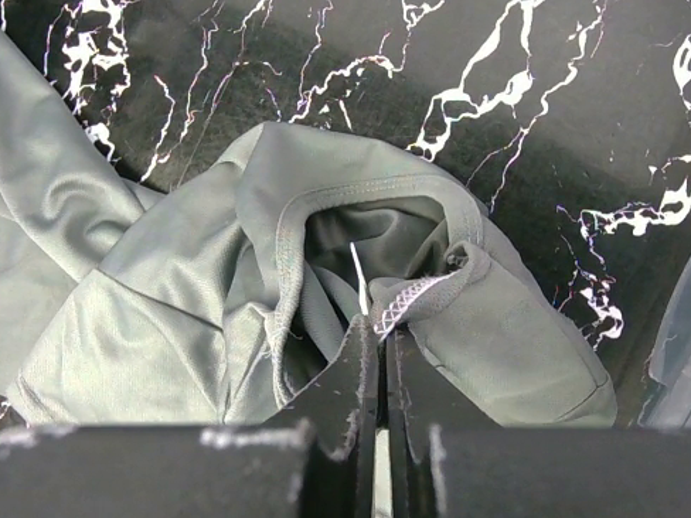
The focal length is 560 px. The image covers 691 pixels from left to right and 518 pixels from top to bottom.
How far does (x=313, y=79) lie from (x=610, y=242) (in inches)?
7.51

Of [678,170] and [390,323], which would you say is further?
[678,170]

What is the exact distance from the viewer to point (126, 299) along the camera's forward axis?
31.9 centimetres

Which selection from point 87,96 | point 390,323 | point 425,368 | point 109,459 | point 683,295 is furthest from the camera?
point 87,96

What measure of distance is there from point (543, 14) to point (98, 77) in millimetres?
268

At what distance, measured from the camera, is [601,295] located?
0.952 ft

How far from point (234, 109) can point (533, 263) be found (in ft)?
0.641

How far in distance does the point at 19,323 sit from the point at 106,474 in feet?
1.230

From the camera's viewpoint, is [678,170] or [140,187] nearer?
[678,170]

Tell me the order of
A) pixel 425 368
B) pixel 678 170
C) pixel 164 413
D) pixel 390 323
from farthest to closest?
1. pixel 164 413
2. pixel 678 170
3. pixel 390 323
4. pixel 425 368

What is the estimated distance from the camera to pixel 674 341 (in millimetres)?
201

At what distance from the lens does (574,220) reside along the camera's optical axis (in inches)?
11.53

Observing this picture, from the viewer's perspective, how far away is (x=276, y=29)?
12.93 inches

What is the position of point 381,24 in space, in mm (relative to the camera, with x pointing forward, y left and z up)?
(315, -21, 134)

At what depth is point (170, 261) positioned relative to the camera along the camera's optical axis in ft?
1.028

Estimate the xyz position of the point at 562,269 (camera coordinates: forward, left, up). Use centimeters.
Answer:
(29.4, -11.9, -0.6)

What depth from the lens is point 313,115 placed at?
324mm

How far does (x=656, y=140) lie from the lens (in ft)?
0.929

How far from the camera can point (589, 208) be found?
0.291 m

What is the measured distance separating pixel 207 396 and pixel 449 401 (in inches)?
9.71

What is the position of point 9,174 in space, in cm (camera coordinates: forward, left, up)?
(33.9, 19.7, 4.9)

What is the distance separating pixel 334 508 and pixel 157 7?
1.186ft
